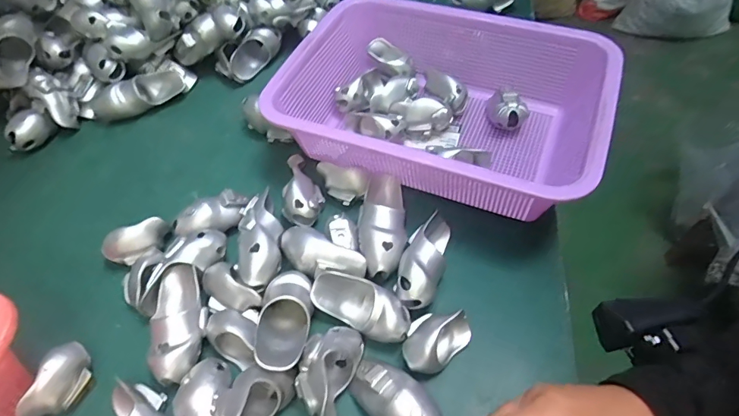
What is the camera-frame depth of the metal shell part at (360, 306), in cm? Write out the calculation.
Edge pixels: (316, 277), (407, 331)
Actual span across the view ≈ 8.3 cm
Span in the image = √((407 − 316)² + (331 − 277)²) = 106 px
Focal length ≈ 450 px
Distance from the camera = focal length × actual span / span in the image = 450 × 8.3 / 106 = 35.2 cm
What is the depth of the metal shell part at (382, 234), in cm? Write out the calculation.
Edge pixels: (377, 173), (384, 280)
Actual span across the view ≈ 9.4 cm
Span in the image = √((384 − 377)² + (280 − 173)²) = 107 px
Distance from the camera = focal length × actual span / span in the image = 450 × 9.4 / 107 = 39.5 cm
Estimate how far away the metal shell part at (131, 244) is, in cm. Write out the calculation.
Edge pixels: (105, 258), (165, 220)
Actual span across the view ≈ 6.4 cm
Span in the image = √((165 − 105)² + (258 − 220)²) = 71 px
Distance from the camera = focal length × actual span / span in the image = 450 × 6.4 / 71 = 40.6 cm
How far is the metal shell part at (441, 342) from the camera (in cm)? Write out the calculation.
Edge pixels: (403, 342), (469, 342)
Actual span across the view ≈ 5.0 cm
Span in the image = 469 − 403 = 66 px
Distance from the camera = focal length × actual span / span in the image = 450 × 5.0 / 66 = 34.1 cm
